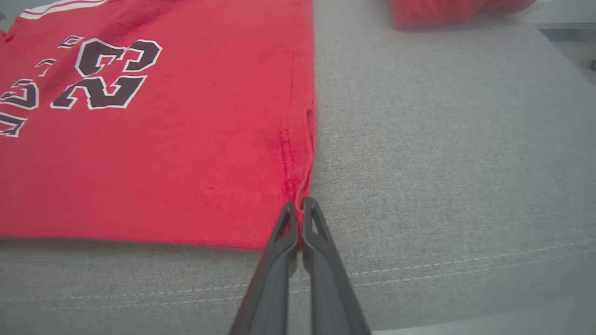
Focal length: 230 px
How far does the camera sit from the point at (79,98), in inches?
6.6
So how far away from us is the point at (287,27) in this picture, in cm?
20.1
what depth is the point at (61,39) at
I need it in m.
0.208
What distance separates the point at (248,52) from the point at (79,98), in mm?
133
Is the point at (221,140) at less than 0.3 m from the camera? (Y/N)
Y
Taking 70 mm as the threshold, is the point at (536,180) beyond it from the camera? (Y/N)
Y
